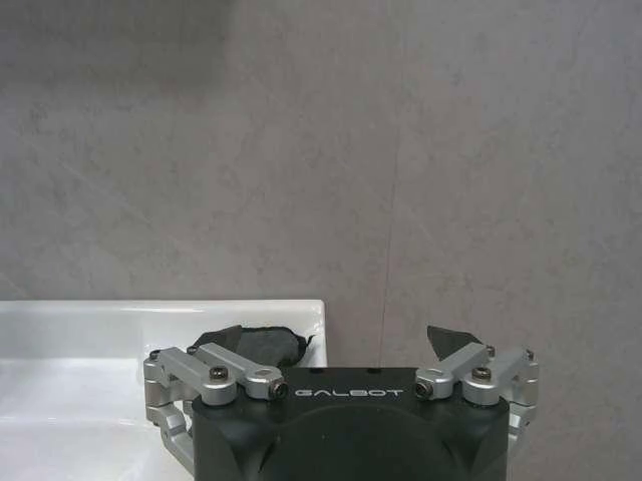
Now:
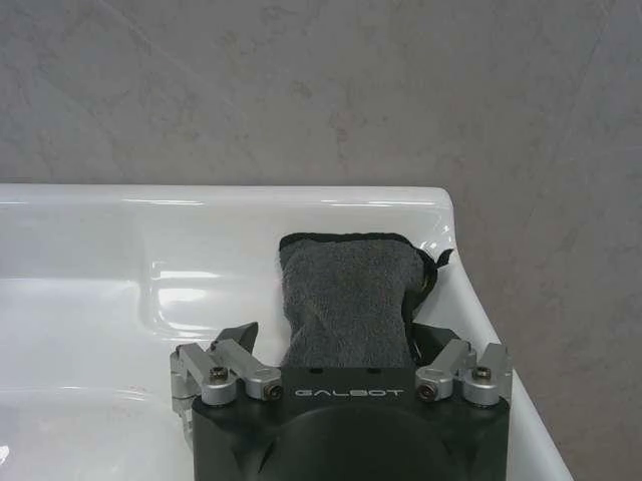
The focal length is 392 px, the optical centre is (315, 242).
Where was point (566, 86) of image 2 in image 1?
[378, 244]
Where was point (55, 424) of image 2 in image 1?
[82, 438]
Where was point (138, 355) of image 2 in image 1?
[133, 401]
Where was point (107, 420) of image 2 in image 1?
[112, 435]
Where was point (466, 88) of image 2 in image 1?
[324, 246]
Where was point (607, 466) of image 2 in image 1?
out of view
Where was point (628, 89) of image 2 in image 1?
[412, 245]
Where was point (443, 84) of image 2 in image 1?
[311, 244]
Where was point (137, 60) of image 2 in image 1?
[149, 236]
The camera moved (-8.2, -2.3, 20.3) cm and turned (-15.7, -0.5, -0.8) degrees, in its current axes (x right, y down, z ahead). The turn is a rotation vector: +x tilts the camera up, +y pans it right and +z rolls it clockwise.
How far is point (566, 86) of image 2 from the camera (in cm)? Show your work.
Same point in image 1: (378, 244)
Lens distortion: small
Corrected for the turn = (378, 244) rotated by (15.7, 0.5, 0.8) degrees = (385, 135)
Disparity in x = 385 − 566 = -181 px
Pixels from centre = 385 − 315 = 70 px
Depth = (focal length × move right − pixels from centre × move ahead) / disparity = (392 × (-8.2) − 70 × 20.3) / (-181) = (-3214.4 − 1421) / (-181) = -4635.4 / (-181) = 25.6 cm
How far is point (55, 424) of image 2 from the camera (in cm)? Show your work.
Same point in image 1: (82, 438)
Lens distortion: small
Corrected for the turn = (82, 438) rotated by (15.7, 0.5, 0.8) degrees = (105, 314)
Disparity in y = 314 − 424 = -110 px
Pixels from centre = 314 − 242 = 72 px
Depth = (focal length × move down − pixels from centre × move ahead) / disparity = (392 × (-2.3) − 72 × 20.3) / (-110) = (-901.6 − 1461.6) / (-110) = -2363.2 / (-110) = 21.5 cm
